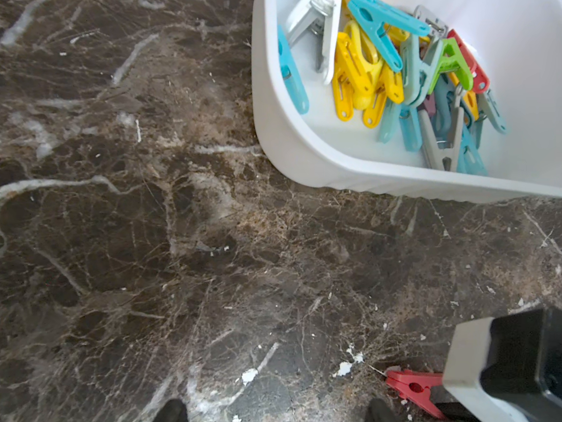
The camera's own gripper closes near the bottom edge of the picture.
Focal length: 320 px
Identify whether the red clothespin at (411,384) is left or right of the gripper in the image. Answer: right
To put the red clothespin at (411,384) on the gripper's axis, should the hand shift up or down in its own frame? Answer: down
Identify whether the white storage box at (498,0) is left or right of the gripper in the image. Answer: right
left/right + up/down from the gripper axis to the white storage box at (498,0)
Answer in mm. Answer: right: 175, up: 127
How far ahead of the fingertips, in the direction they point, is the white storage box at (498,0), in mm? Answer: 238
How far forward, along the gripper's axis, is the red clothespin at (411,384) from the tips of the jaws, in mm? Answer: 89
